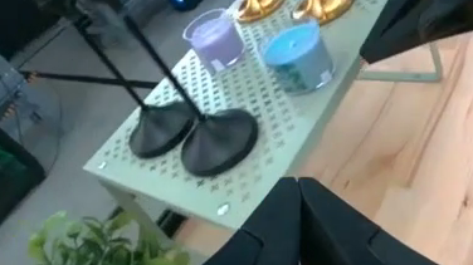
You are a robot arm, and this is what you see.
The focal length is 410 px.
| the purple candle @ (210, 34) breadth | 4.7 centimeters. |
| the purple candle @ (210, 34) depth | 41.2 centimeters. |
